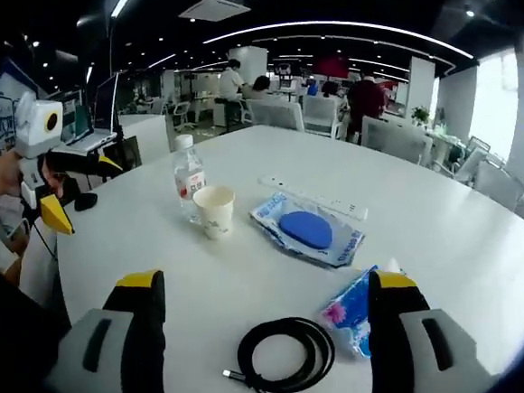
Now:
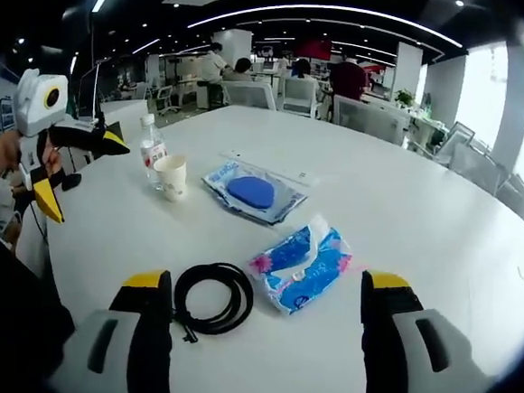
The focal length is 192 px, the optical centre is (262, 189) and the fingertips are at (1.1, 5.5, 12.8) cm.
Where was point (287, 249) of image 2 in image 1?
[357, 295]
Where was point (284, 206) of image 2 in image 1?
[345, 246]
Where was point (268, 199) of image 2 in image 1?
[326, 238]
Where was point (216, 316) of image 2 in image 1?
[291, 376]
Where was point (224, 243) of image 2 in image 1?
[286, 291]
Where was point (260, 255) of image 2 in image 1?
[331, 303]
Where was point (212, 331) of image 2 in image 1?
[287, 389]
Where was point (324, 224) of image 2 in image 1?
[397, 267]
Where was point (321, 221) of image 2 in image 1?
[395, 266]
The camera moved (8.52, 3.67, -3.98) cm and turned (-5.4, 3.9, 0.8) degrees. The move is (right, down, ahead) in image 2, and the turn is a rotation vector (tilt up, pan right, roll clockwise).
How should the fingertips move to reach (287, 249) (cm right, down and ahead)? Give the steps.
In image 1: (357, 295)
Lens distortion: too large to triangulate
Depth by eye ≈ 28.7 cm
Right of the camera ≈ 3.8 cm
Down from the camera ≈ 9.5 cm
From the fingertips = (right, down, depth) - fingertips = (3.8, 9.5, 28.7) - (1.1, 5.5, 12.8) = (2.7, 4.0, 15.9) cm
Between the fingers? no
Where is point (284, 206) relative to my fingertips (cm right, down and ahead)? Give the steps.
In image 1: (345, 246)
Lens distortion: too large to triangulate
Depth by eye ≈ 36.5 cm
Right of the camera ≈ 4.0 cm
Down from the camera ≈ 3.3 cm
From the fingertips = (right, down, depth) - fingertips = (4.0, 3.3, 36.5) - (1.1, 5.5, 12.8) = (2.9, -2.2, 23.7) cm
Between the fingers? no
